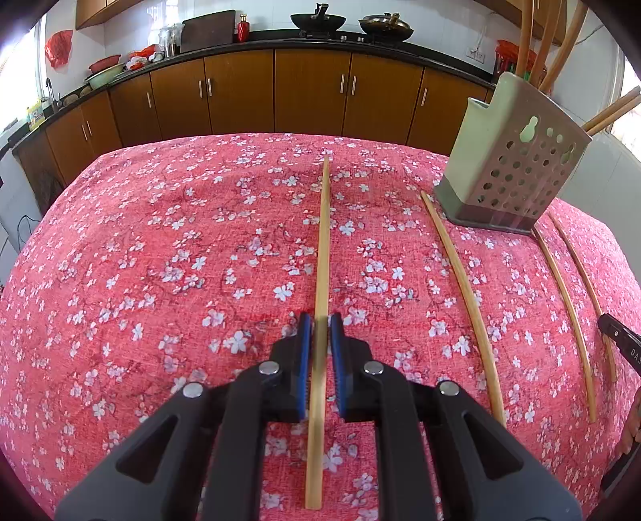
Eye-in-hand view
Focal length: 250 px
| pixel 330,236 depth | 17 cm |
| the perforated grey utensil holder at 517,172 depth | 14 cm |
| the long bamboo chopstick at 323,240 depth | 16 cm |
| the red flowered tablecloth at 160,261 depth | 14 cm |
